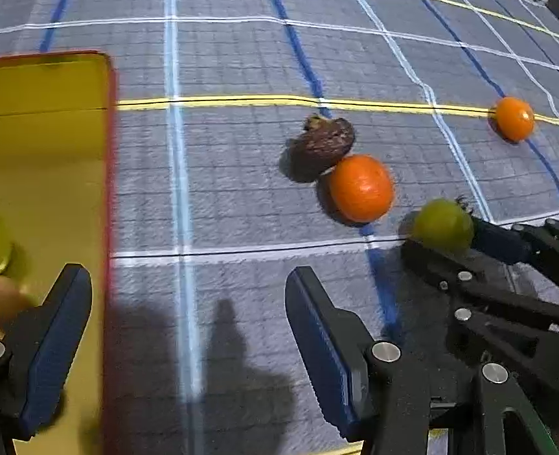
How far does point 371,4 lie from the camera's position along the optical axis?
379mm

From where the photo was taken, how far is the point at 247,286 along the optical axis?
195mm

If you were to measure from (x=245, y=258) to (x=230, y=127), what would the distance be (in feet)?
0.295

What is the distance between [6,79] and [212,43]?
16.3 centimetres

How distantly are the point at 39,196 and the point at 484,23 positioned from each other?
1.790ft

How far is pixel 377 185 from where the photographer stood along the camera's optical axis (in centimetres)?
20.7

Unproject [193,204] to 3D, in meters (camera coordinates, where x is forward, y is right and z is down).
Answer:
(0.211, -0.046, -0.012)

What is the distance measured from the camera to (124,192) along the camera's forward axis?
20.5cm

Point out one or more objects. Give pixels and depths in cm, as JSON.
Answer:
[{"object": "loose green tomato", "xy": [442, 225], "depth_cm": 20.4}, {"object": "small brown fruit", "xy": [0, 300], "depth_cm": 14.0}]

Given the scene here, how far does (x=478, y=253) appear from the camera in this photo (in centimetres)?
23.7

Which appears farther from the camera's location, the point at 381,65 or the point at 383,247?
the point at 381,65

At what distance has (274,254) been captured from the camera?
0.680ft

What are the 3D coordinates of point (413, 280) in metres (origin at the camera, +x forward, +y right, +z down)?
(0.217, 0.077, 0.032)

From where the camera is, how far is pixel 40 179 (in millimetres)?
194

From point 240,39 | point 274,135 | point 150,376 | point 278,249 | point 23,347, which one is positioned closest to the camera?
point 23,347

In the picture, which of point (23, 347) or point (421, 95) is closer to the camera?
point (23, 347)

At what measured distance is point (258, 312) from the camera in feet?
0.623

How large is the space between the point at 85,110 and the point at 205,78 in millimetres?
88
